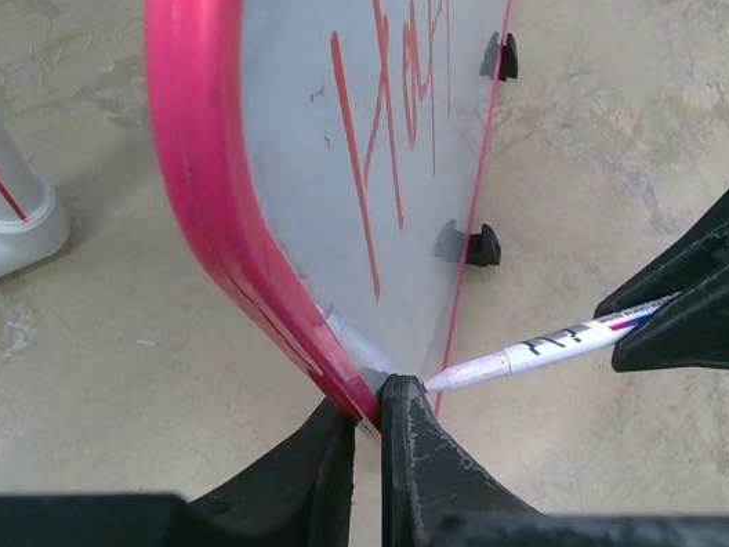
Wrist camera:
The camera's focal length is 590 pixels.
Checking: how far is the spot at pixel (359, 390) from my camera right now?
Answer: 116 mm
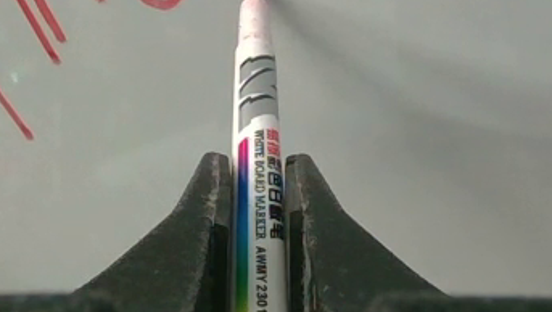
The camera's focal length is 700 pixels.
Checking: how far is the white marker seen at (256, 166) from my camera right now?
Answer: 132 mm
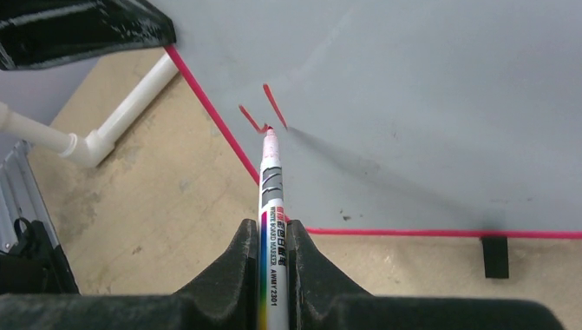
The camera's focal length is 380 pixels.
Checking: how far is the white marker seen at (271, 169) from my camera right now?
Answer: 161 mm
